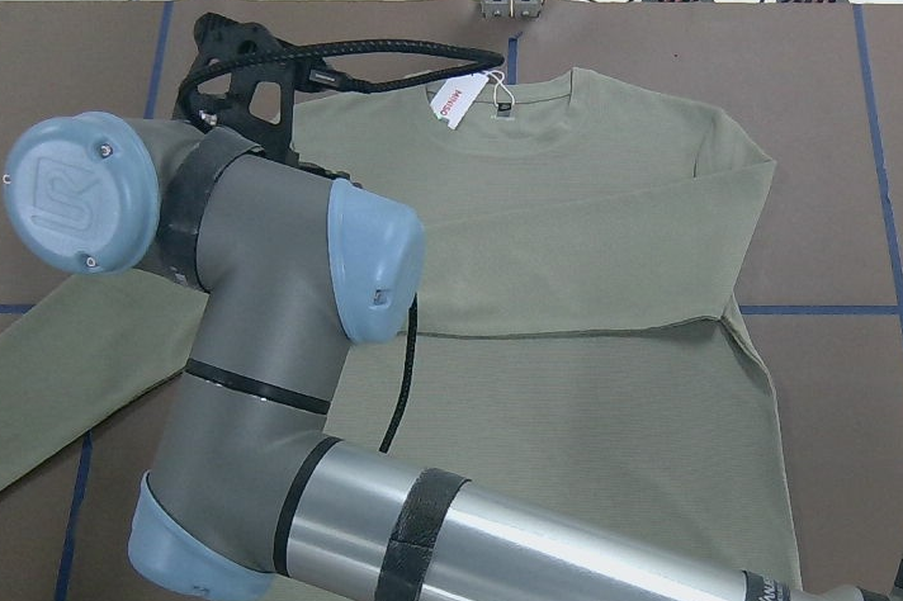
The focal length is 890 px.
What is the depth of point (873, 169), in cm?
97.1
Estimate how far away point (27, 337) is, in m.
0.884
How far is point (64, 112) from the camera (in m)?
0.979
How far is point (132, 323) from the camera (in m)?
0.887
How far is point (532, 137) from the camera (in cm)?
97.0
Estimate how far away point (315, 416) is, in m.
0.451
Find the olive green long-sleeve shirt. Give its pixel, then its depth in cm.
(582, 326), 88.8 cm
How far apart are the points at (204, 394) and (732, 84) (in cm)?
78.0
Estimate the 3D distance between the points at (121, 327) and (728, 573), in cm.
70.5
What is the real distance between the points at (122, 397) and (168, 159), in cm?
48.5
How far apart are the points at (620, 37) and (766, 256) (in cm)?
32.2
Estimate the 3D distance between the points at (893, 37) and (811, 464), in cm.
54.0
